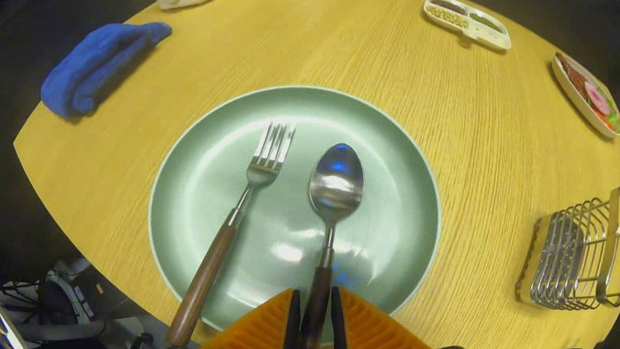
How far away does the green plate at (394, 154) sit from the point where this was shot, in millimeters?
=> 196 millimeters
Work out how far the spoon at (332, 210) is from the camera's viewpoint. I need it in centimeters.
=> 18 centimeters
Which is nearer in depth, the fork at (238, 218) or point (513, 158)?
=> the fork at (238, 218)
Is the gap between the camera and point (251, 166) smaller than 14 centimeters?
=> no
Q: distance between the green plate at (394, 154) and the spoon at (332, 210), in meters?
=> 0.07 meters
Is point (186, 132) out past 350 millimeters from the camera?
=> no
